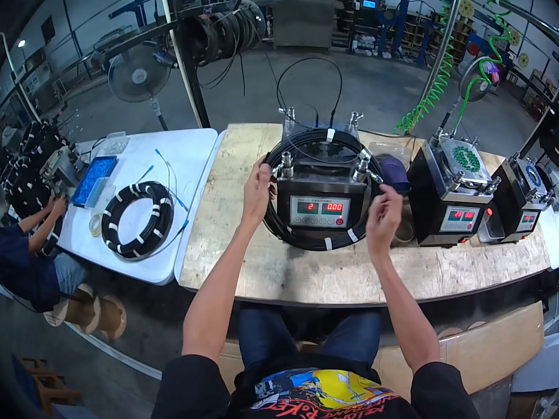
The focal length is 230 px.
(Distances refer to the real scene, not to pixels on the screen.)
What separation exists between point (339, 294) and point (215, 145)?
780 mm

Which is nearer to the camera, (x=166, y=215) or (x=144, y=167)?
(x=166, y=215)

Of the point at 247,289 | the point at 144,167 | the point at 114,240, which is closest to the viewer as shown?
the point at 247,289

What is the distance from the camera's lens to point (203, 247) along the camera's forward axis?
0.691 metres

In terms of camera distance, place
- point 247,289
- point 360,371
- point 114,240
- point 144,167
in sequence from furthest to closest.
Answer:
1. point 144,167
2. point 114,240
3. point 247,289
4. point 360,371

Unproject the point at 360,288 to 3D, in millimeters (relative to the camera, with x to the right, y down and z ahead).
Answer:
(234, 234, 601)

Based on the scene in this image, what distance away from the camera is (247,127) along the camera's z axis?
3.165 feet

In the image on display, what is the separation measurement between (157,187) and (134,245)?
0.809ft

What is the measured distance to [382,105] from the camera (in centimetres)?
230.0

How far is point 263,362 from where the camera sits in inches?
20.14

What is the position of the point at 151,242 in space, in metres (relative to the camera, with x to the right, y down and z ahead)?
(-0.446, 0.117, 0.686)

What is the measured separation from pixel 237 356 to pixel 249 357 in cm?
7.2

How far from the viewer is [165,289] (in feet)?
4.569

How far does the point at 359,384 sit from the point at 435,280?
0.442 meters

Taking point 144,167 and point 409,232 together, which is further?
point 144,167

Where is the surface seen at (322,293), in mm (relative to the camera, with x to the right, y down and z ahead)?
(120, 243, 605)

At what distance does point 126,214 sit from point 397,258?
104.8cm

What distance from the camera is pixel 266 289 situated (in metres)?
0.615

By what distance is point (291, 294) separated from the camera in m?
0.612

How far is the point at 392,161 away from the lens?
694mm

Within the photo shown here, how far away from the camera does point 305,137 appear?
469 millimetres

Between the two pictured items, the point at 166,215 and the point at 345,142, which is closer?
the point at 345,142

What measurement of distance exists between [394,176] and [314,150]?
0.371 metres
